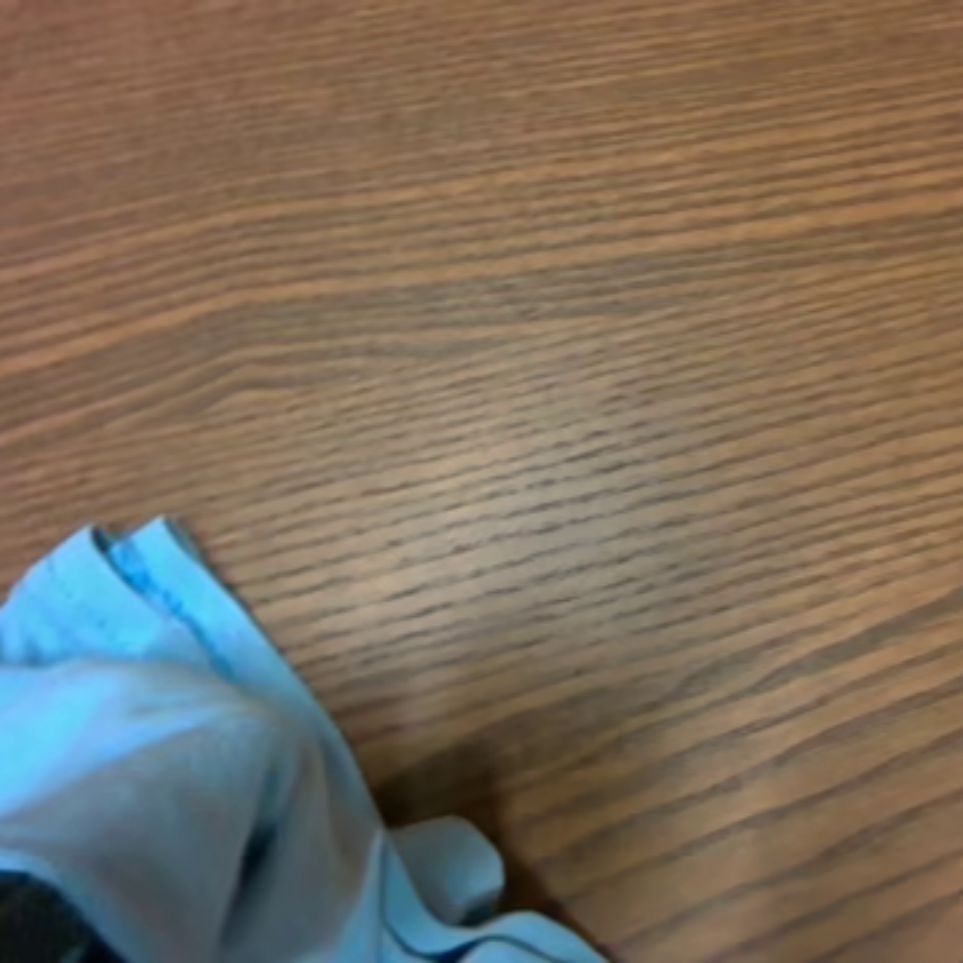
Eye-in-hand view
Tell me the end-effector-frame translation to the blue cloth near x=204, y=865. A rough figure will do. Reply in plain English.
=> 4 cm left, 0 cm down and 1 cm back, relative to the hand.
